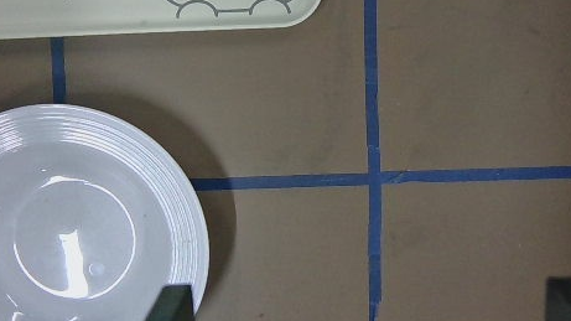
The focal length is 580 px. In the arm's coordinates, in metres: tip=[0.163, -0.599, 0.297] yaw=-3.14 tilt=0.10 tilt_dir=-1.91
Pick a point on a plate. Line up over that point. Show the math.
Plate: pixel (63, 216)
Where the gripper would land: (327, 152)
Offset right in the image: about -0.208 m
Offset up in the image: about -0.044 m
Image right, in the arm's axes = (cos(yaw), sin(yaw)) = (cos(-3.14), sin(-3.14)) = (-1.000, -0.002)
Image up, in the arm's axes = (-sin(yaw), cos(yaw)) = (0.002, -1.000)
Move = offset right * image right + offset up * image up = -0.208 * (-1.000, -0.002) + (-0.044) * (0.002, -1.000) = (0.208, 0.044) m
New position = tip + move = (0.163, -0.599) + (0.208, 0.044) = (0.371, -0.555) m
Length of the move = sqrt(0.208^2 + 0.044^2) = 0.213 m
Lined up before moving (within 0.02 m)? 0.213 >= 0.02, so no
